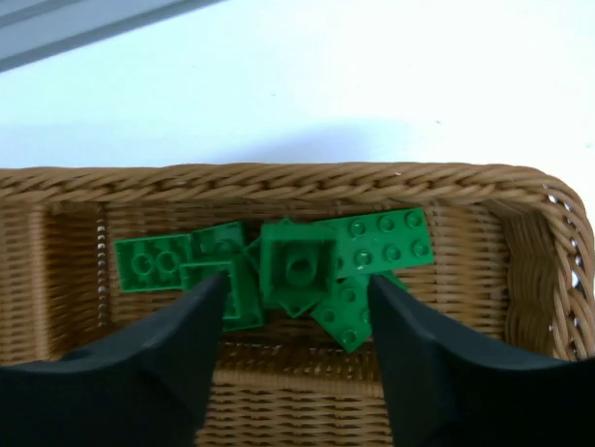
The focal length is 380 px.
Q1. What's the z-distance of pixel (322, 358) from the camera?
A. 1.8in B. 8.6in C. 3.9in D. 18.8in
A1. B. 8.6in

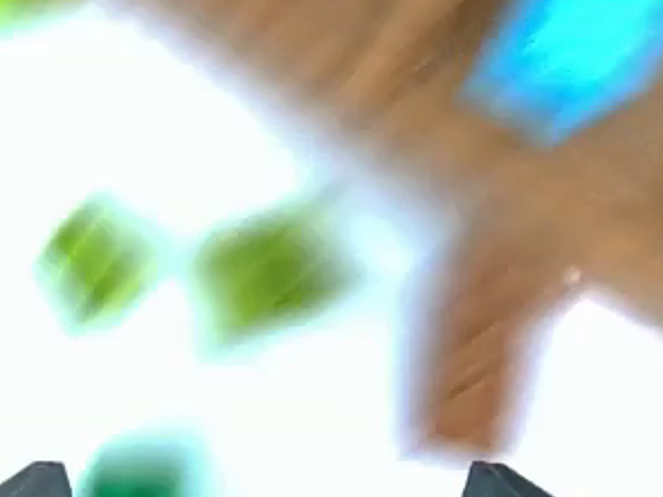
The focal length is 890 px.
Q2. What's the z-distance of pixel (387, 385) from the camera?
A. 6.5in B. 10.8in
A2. B. 10.8in

